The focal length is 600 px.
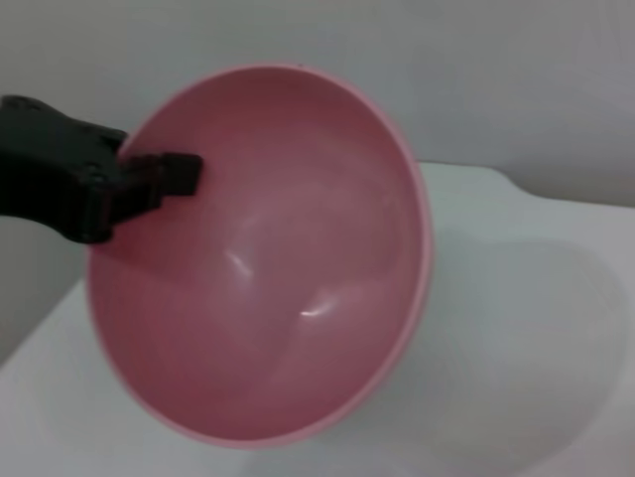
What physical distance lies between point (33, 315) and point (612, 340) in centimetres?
65.0

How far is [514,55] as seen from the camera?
1.139 feet

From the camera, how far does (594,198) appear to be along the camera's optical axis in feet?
1.328

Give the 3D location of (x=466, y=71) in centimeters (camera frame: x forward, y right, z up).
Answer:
(37.6, 8.9, 10.5)

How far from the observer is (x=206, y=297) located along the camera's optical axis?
0.310 metres

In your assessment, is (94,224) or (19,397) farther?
(19,397)

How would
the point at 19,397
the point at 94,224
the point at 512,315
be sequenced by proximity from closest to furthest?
1. the point at 94,224
2. the point at 512,315
3. the point at 19,397

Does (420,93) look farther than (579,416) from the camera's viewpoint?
Yes

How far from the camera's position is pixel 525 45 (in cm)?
33.7

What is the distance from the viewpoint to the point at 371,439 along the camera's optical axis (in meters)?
0.328

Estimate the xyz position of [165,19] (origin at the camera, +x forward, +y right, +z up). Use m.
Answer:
(0.505, -0.133, 0.184)

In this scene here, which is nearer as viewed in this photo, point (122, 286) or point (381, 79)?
point (122, 286)

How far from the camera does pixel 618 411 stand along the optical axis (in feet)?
0.915

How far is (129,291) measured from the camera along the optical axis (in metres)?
0.292

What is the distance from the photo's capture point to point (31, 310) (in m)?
0.724

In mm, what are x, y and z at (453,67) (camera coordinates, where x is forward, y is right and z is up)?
(379, 81, 108)

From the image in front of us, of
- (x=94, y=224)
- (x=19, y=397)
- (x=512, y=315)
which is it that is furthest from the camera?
(x=19, y=397)

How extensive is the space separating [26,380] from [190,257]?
1.011ft

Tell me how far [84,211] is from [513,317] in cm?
23.1

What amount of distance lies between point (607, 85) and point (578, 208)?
0.078 metres

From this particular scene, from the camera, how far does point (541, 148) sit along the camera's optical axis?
1.294 feet

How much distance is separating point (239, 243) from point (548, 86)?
200mm

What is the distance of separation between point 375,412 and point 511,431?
0.076 m
